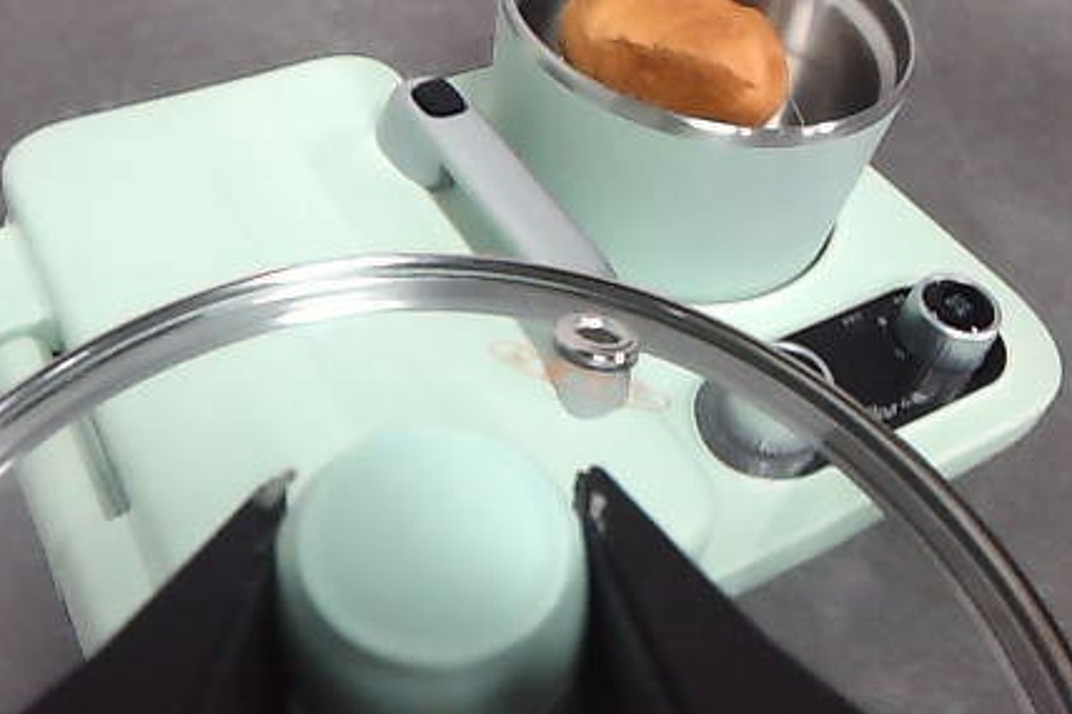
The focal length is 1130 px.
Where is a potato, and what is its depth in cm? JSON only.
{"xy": [672, 46], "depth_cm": 42.5}
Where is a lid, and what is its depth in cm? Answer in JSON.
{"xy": [86, 439], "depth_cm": 18.0}
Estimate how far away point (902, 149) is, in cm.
61.1
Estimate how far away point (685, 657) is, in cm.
8.2
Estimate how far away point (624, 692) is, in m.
0.085
